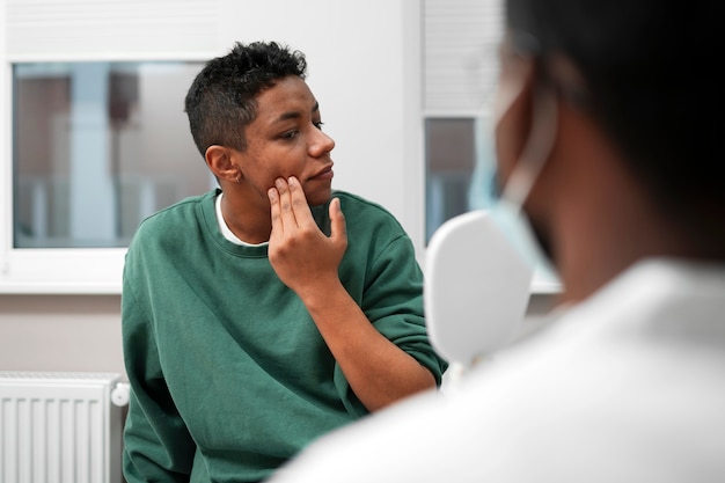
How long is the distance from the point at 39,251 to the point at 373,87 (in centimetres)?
110

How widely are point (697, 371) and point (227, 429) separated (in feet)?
3.82

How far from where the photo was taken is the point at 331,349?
1.39 m

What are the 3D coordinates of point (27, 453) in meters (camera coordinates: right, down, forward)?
(-0.89, 0.56, 2.21)

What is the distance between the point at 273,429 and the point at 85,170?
136 cm

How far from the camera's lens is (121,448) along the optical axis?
223 centimetres

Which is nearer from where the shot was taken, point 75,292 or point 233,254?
point 233,254

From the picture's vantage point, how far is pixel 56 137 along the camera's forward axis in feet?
8.07

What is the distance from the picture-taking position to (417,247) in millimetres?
2158

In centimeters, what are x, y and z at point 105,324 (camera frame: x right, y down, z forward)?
(-70, 23, 225)

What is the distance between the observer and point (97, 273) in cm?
234

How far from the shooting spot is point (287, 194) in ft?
4.98

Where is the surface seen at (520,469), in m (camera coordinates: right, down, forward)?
(0.07, 0.10, 0.35)

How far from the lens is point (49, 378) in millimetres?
2197

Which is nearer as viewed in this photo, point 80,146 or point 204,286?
point 204,286

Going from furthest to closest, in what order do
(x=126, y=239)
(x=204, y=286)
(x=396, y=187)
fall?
(x=126, y=239)
(x=396, y=187)
(x=204, y=286)

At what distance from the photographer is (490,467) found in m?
0.36

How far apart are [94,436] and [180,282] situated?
0.87m

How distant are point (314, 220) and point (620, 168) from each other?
1.15m

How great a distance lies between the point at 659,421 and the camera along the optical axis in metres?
0.35

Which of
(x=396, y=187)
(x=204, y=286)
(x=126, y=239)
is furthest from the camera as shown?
(x=126, y=239)

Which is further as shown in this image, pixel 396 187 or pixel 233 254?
pixel 396 187

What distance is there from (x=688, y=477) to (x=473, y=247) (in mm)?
533
